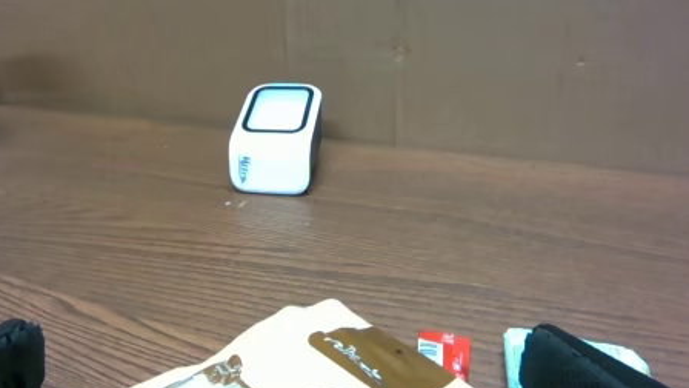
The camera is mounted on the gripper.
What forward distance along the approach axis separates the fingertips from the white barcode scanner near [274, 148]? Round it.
about 41 cm
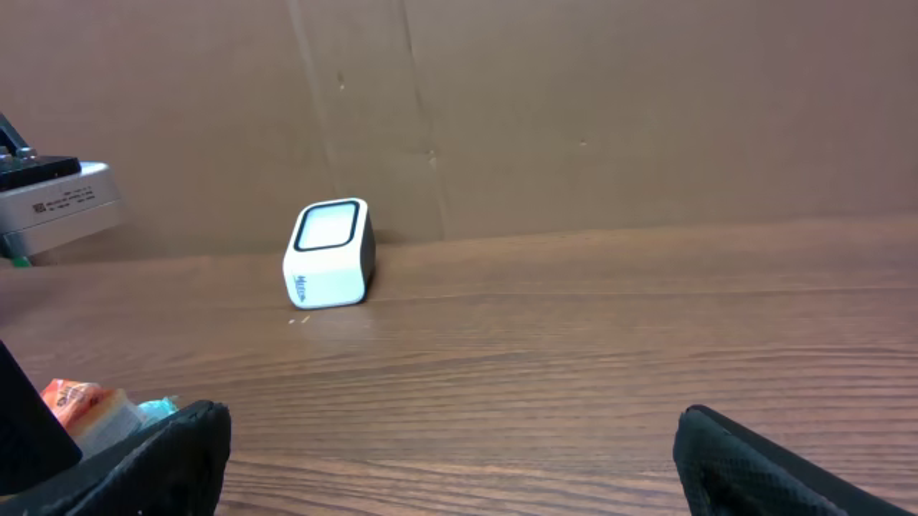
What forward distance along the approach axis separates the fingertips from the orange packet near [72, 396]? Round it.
about 10 cm
